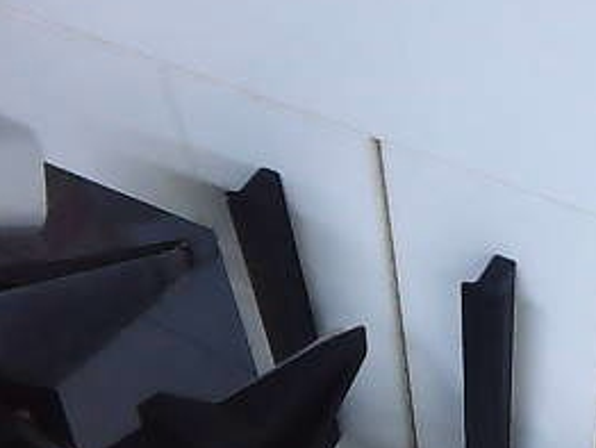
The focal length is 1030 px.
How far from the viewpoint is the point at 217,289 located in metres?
0.384

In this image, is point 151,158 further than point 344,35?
Yes

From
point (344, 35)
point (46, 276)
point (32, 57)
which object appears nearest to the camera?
point (344, 35)

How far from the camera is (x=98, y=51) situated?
0.318 metres

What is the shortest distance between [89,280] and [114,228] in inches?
3.67

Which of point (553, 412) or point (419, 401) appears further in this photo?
point (419, 401)

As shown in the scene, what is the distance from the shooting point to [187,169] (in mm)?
336

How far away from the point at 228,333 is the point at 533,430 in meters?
0.129

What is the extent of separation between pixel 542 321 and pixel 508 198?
0.047 metres

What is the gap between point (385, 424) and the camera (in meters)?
0.382

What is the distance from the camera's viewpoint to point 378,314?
333 millimetres

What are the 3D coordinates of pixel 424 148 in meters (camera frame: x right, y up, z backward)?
(0.032, 0.019, -0.262)

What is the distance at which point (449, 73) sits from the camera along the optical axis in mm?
237

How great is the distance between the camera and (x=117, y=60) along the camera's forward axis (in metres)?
0.316

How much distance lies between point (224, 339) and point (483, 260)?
15.4 centimetres

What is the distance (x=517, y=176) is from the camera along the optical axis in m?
0.248

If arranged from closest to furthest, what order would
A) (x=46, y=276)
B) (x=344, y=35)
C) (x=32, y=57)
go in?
1. (x=344, y=35)
2. (x=46, y=276)
3. (x=32, y=57)

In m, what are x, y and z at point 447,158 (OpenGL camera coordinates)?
(0.037, 0.017, -0.259)

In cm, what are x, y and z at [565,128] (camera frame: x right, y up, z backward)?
(6.0, 2.2, -22.7)

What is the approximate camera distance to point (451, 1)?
0.221 m

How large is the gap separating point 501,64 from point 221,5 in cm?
8.0

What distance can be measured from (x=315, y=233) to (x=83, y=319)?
0.229ft
